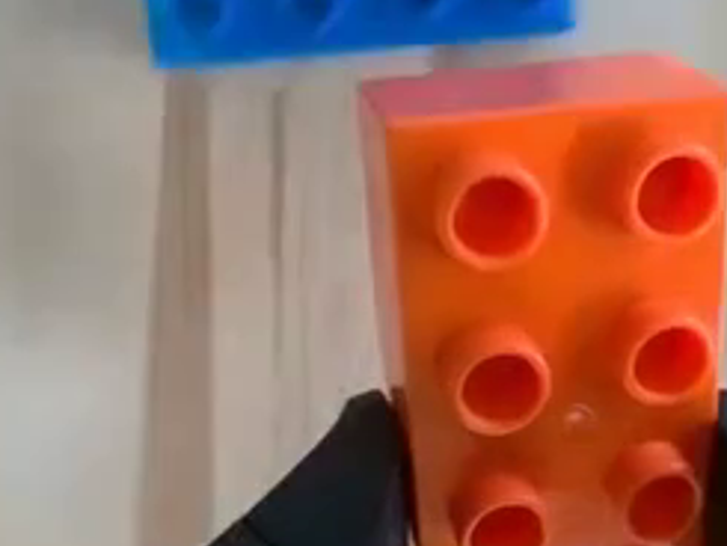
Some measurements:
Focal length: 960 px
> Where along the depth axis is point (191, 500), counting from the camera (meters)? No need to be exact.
0.18 meters
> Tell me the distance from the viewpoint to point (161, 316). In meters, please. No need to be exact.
0.17 meters
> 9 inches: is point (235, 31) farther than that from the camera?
No
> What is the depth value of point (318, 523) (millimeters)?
75 millimeters
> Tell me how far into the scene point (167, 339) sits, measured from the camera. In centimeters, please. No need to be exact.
17 centimeters
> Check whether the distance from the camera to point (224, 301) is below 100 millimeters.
No
